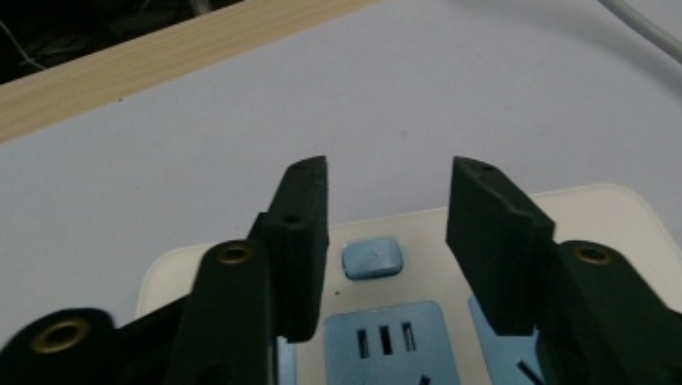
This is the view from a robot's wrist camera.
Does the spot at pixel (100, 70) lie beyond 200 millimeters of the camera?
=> yes
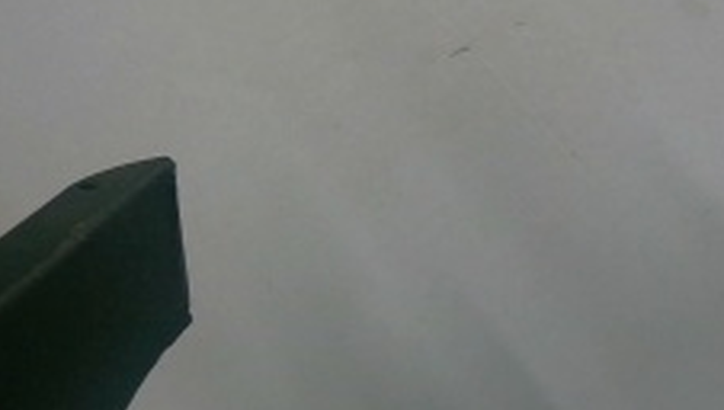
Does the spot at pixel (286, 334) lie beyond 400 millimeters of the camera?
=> no
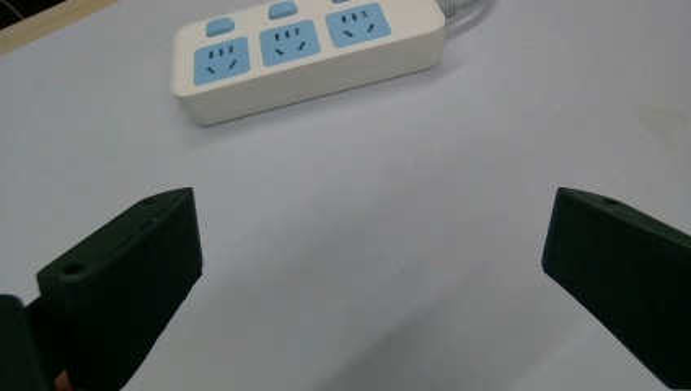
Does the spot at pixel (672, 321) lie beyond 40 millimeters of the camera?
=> yes
